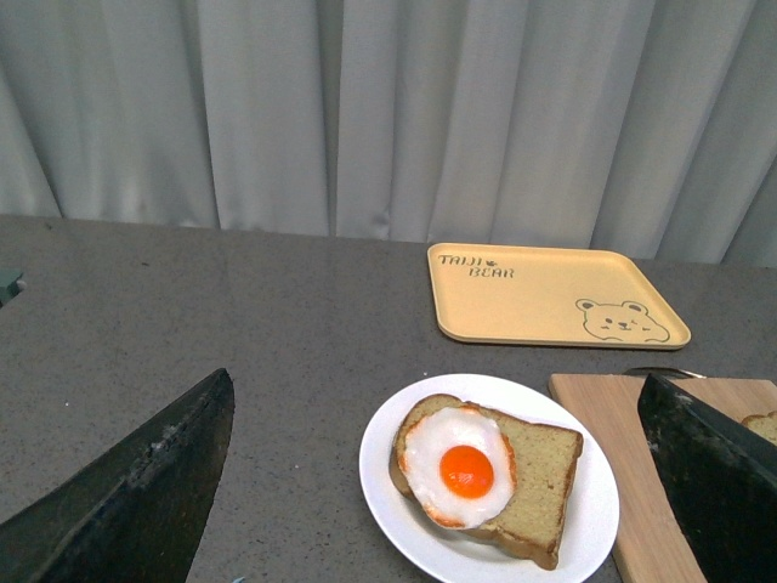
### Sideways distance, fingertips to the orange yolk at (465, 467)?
From here, 4.6 centimetres right.

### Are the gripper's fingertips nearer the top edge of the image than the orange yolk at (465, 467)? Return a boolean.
True.

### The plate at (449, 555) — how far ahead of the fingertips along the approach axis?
Close to 11.7 centimetres.

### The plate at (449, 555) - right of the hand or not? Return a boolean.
True

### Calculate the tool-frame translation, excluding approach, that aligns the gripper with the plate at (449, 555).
The gripper should go 3.2 centimetres right and 24.7 centimetres down.

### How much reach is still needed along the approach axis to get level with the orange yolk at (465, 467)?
16.1 centimetres along the approach axis.

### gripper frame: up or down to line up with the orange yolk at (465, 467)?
Shift down.

